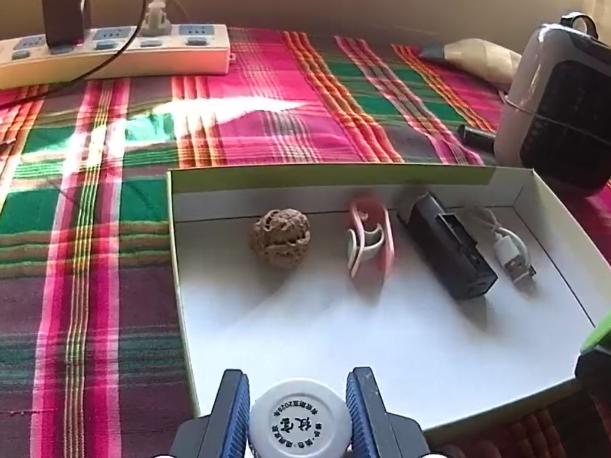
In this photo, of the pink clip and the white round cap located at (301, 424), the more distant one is the pink clip.
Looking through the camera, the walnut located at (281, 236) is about 20.4 cm away.
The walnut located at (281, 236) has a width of 2.8 cm.
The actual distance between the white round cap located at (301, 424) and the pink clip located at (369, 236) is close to 13.9 cm.
